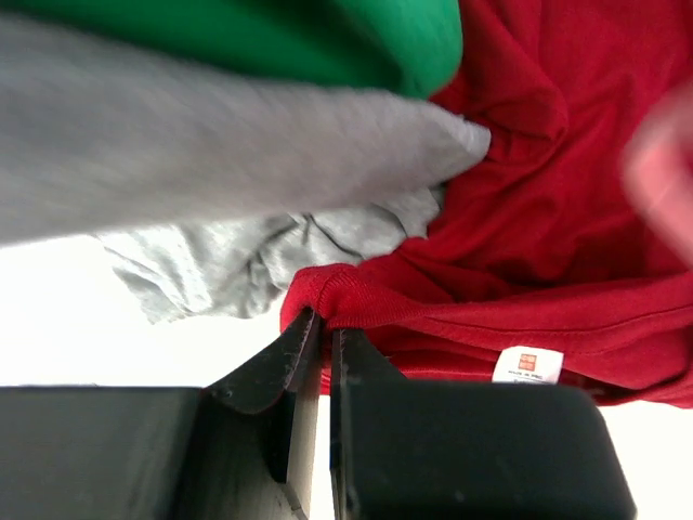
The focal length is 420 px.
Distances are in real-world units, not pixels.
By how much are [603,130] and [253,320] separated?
25.2 centimetres

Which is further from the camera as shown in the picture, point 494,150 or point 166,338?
point 166,338

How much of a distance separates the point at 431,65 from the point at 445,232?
120mm

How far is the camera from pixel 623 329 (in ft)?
0.67

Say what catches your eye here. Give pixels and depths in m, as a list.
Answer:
- grey t-shirt [217,163]: 0.069 m

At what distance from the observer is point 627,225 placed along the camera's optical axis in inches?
9.03

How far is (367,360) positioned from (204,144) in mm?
56

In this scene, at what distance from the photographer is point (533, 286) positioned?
0.25 m

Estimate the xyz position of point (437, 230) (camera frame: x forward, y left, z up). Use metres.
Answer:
(0.245, -0.055, 0.021)

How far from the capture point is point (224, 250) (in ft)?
0.77

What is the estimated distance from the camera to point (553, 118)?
198 mm

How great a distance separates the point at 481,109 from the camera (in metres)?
0.22

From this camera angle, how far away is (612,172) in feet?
0.75

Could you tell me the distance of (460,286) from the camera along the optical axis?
247mm

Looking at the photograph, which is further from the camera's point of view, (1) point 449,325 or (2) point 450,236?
(2) point 450,236

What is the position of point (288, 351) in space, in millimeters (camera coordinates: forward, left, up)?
(102, 13, -20)

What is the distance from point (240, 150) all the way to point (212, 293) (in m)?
0.19
